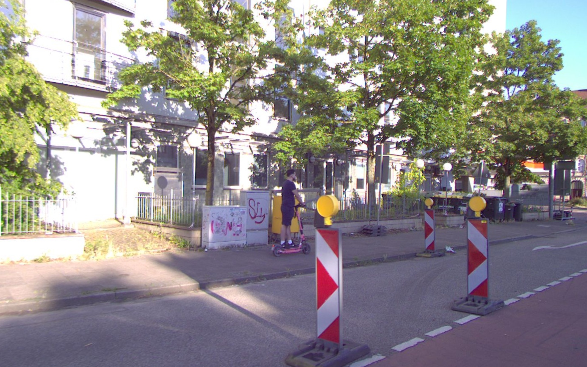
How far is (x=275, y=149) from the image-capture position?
1943 cm

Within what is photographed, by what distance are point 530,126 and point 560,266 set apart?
15.6m

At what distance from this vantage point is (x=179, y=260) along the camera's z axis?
322 inches

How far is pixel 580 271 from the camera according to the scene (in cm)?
879

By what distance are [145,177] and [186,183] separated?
1722 mm

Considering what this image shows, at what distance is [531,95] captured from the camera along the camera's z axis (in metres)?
28.0

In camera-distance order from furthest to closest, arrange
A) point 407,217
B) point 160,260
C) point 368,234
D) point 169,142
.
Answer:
point 407,217 > point 169,142 > point 368,234 > point 160,260

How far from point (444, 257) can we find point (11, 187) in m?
10.1

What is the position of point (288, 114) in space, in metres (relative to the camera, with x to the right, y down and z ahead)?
(-0.29, -3.17, 20.34)

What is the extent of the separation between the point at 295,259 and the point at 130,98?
884 centimetres

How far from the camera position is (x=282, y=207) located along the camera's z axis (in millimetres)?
9682

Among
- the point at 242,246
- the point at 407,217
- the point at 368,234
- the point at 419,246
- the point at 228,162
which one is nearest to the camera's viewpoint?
the point at 242,246

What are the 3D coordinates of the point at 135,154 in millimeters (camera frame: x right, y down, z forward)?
(-5541, -977, 14313)

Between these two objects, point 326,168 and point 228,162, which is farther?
point 326,168

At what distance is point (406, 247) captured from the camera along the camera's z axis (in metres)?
11.7

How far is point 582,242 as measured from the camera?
14758 mm

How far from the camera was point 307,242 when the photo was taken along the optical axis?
10064 millimetres

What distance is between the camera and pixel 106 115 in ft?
44.4

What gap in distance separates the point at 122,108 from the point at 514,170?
74.8ft

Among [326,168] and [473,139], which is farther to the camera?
[473,139]

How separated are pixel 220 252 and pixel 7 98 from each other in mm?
5477

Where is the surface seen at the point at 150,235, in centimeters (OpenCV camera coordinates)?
(-378, 133, 1079)

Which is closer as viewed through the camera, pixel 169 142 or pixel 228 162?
pixel 169 142
